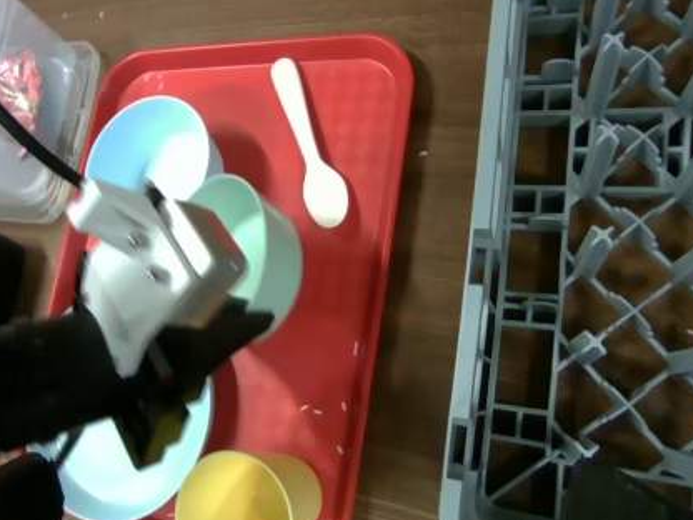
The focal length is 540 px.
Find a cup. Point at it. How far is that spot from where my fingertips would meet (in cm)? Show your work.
Where the fingertips would meet: at (308, 481), depth ≈ 9.5 cm
Cup: at (250, 495), depth ≈ 36.7 cm
Forward = object depth − fingertip depth = 36.7 − 9.5 = 27.2 cm
Right of the fingertips ≈ -4.0 cm
Down from the fingertips ≈ 11.0 cm
Distance = √(forward² + right² + down²) = √(27.2² + (-4.0)² + 11.0²) = 29.6 cm
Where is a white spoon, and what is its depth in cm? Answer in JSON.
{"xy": [324, 182], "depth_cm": 41.4}
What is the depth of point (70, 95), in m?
0.526
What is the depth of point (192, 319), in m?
0.233
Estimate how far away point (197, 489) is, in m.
0.340
